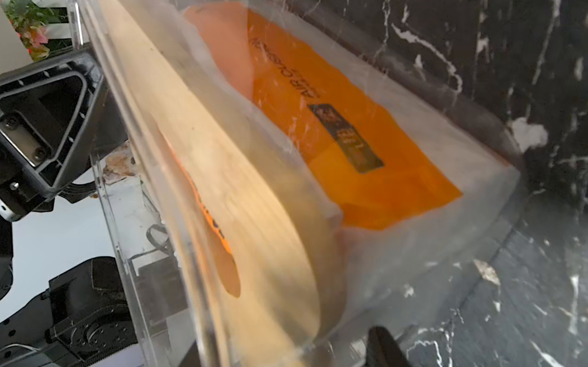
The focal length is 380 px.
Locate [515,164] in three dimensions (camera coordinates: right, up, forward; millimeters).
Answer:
(72, 6, 121)

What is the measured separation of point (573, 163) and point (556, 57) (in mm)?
29

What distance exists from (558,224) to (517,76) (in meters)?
0.044

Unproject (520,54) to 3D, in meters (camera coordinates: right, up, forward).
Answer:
(0.069, 0.037, 0.110)

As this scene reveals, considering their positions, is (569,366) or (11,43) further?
(11,43)

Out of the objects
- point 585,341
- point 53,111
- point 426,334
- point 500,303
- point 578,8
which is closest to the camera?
point 578,8

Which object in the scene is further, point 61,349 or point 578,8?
point 61,349

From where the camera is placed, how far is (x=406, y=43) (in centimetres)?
14.4

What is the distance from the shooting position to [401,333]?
0.511ft

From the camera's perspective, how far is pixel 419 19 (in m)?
0.136

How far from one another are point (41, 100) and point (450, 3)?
21.5 centimetres

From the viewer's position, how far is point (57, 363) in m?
0.418

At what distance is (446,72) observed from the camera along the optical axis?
0.133 meters

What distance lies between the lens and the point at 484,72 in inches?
4.77

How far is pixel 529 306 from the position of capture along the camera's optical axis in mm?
131

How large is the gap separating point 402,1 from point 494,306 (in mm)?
112

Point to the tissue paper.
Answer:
[327,115]

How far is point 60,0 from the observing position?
470mm
